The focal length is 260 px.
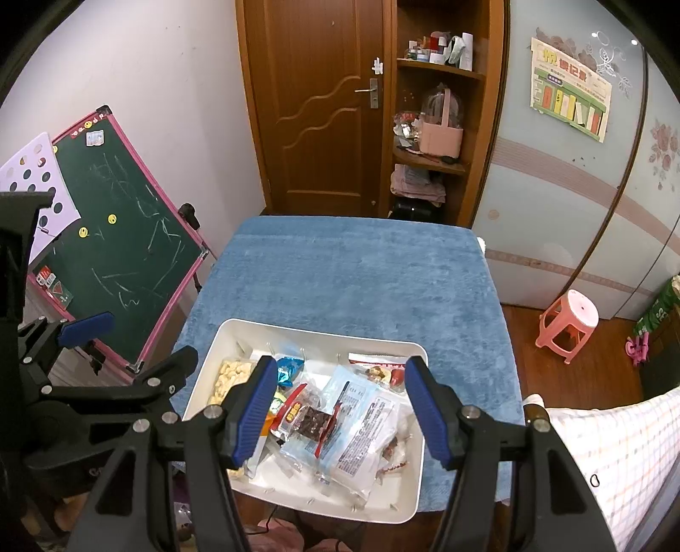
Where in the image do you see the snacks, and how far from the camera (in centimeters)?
[325, 418], 28.9 centimeters

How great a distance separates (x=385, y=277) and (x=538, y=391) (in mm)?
1131

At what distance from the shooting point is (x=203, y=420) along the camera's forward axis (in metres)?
0.070

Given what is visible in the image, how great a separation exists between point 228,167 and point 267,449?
149.2 centimetres

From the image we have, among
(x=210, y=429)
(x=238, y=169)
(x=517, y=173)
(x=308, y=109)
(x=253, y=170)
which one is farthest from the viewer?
(x=253, y=170)

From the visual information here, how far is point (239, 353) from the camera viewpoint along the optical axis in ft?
1.405

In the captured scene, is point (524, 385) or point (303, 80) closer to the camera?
point (524, 385)

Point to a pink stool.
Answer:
(570,319)

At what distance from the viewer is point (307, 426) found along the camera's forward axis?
292 millimetres

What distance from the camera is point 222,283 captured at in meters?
0.557

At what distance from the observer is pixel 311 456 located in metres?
0.277

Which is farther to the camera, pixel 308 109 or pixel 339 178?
pixel 339 178

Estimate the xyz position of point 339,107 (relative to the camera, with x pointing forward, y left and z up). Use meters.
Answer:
(1.247, 0.003, 1.088)

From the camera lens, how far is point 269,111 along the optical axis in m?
1.311

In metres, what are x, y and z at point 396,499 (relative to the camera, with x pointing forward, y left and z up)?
(0.273, -0.078, -0.290)

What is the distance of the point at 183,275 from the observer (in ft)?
2.481

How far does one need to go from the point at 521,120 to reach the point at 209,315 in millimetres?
1134

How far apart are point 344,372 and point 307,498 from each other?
0.200 metres

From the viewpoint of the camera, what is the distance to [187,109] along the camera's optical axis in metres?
0.830
